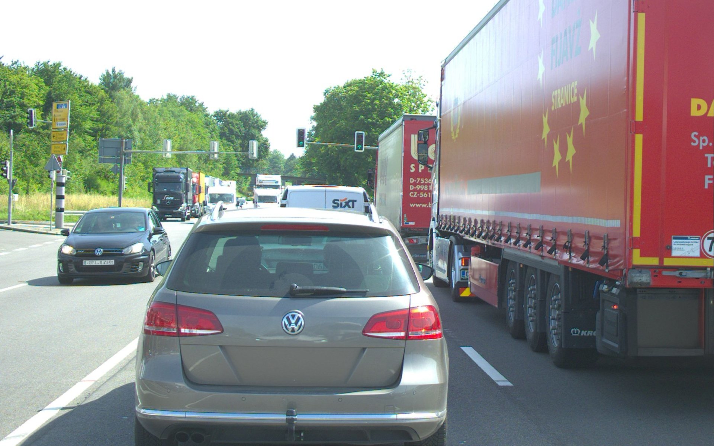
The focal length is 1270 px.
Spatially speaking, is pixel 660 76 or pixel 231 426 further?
pixel 660 76

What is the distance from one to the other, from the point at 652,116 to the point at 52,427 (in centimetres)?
454

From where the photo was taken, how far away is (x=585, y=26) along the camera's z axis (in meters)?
10.8

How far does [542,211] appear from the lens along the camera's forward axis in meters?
12.6

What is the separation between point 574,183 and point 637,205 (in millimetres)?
2229

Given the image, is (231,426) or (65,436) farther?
(65,436)

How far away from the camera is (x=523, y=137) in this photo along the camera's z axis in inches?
555

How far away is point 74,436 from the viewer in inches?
322

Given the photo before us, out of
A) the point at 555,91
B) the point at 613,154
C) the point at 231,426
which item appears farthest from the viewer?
the point at 555,91

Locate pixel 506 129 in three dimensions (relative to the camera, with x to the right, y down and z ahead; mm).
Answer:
(1815, -1057, 15246)

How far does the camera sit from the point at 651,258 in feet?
28.8

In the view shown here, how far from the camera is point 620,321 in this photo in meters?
9.33

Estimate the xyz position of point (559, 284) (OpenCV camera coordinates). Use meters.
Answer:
(2.00, 0.64, 12.41)

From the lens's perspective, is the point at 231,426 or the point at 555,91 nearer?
the point at 231,426

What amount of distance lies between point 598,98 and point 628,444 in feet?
10.4

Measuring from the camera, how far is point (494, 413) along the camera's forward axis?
368 inches

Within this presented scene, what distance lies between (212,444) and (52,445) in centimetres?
150

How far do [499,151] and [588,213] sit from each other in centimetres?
539

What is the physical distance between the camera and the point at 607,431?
28.3ft

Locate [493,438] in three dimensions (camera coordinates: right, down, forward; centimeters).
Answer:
(91, 144, 839)

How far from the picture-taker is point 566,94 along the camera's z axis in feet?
37.9

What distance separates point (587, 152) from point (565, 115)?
109 cm

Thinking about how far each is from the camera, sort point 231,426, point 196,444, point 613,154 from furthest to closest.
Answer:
point 613,154, point 196,444, point 231,426
